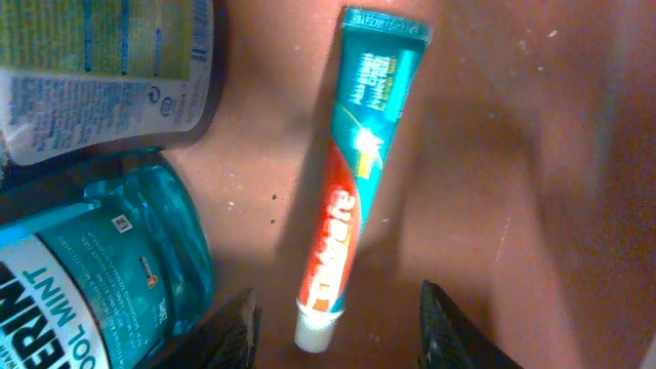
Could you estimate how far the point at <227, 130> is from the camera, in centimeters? 15.7 centimeters
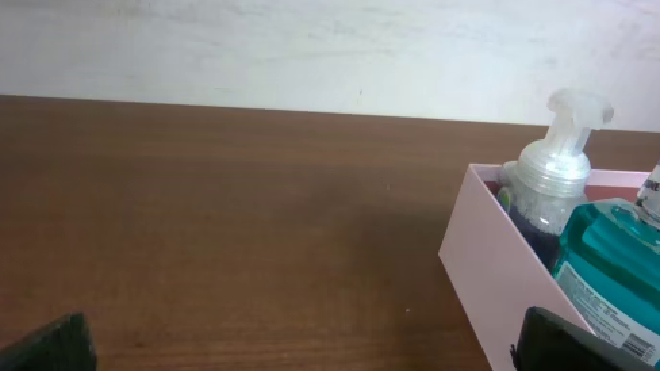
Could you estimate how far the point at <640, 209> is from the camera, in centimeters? 21.4 centimeters
